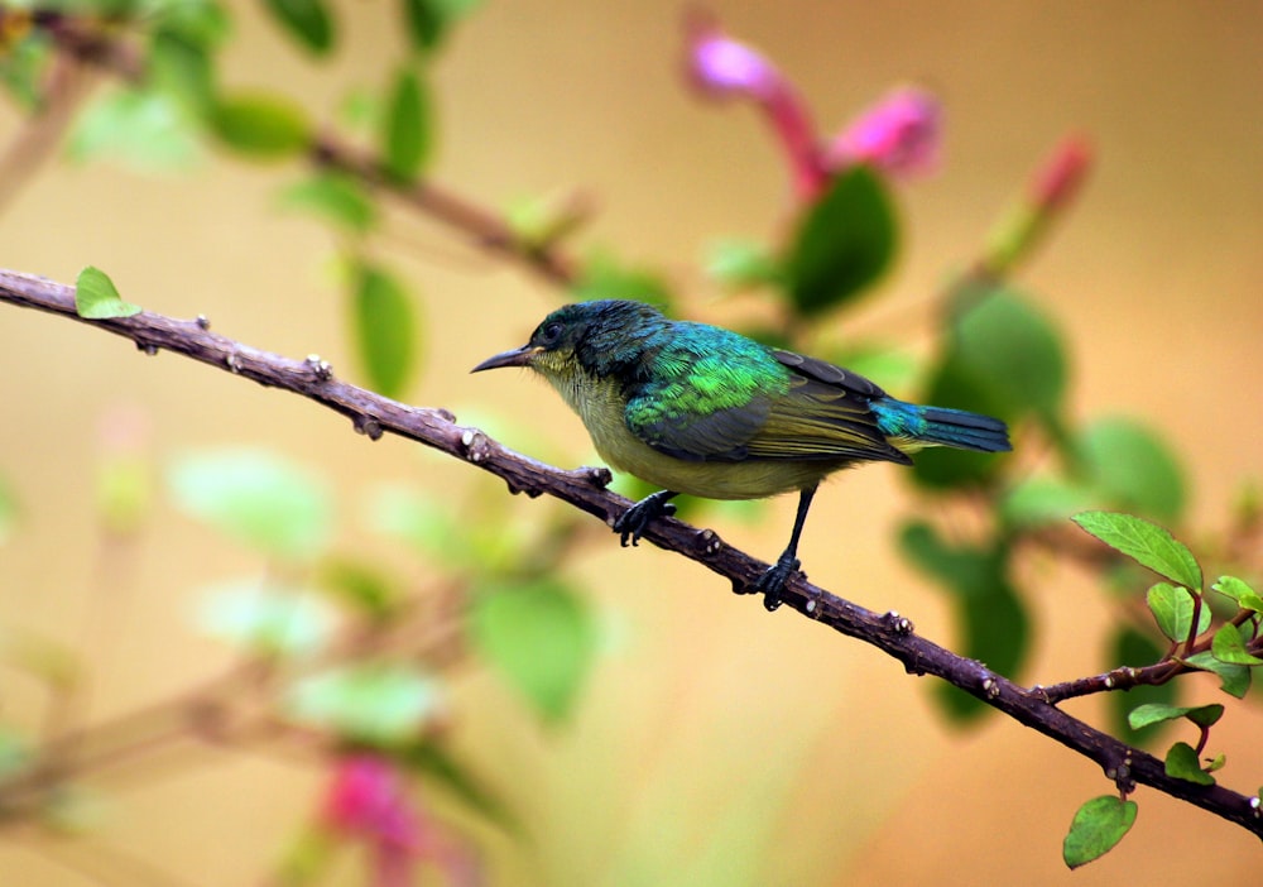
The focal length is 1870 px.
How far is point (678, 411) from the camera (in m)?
0.327
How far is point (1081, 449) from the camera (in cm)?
36.8
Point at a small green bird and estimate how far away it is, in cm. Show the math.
Location: (726, 415)
Edges: (484, 362), (1007, 449)
Apparent size = √((1007 − 484)² + (449 − 362)²) = 530 px
True size ≈ 9.5 cm
Distance from the camera = focal length × true size ÷ apparent size = 1870 × 9.5 ÷ 530 = 33.5 cm
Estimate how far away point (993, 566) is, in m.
0.357
